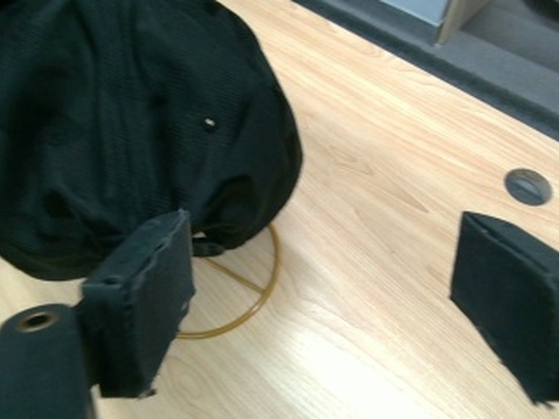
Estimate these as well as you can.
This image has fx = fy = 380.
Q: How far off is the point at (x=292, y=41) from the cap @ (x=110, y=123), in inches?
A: approximately 18.3 in
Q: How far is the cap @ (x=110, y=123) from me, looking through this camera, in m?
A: approximately 0.163 m
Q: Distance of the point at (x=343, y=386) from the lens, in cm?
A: approximately 32.1 cm
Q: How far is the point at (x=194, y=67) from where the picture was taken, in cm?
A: approximately 16.9 cm
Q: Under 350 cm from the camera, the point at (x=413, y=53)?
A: yep
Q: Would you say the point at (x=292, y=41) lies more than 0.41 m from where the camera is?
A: yep
